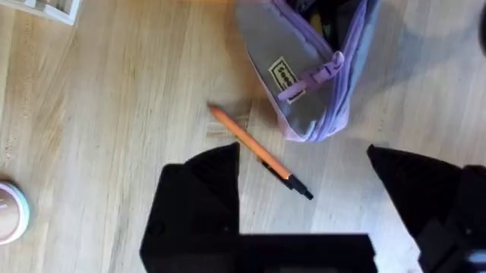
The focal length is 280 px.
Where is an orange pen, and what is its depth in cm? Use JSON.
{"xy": [258, 152], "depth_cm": 30.5}
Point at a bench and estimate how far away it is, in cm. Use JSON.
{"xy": [90, 136], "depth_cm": 34.3}
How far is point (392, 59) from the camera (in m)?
0.289
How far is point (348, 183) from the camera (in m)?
0.300
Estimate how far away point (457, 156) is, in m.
0.284
